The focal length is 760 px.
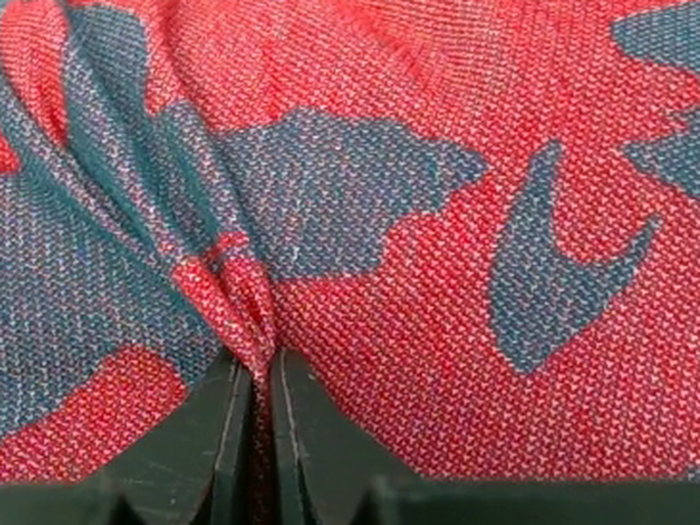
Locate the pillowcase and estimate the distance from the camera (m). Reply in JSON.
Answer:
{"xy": [461, 85], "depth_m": 0.164}

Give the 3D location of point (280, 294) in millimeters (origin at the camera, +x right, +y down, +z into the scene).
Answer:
(-13, 6, 142)

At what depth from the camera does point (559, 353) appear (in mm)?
140

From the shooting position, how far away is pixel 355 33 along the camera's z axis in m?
0.17

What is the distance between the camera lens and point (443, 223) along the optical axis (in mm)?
149

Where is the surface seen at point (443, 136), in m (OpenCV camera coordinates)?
(0.019, -0.026, 0.158)

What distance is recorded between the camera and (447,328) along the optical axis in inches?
5.55

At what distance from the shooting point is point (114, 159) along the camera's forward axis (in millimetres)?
151

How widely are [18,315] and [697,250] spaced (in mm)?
130

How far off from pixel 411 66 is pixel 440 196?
34 mm

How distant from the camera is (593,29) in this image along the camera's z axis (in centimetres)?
17.0

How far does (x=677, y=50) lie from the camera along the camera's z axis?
166 mm

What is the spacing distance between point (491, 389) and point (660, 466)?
0.03m

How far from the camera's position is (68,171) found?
0.15m

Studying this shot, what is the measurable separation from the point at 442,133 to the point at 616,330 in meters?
0.05
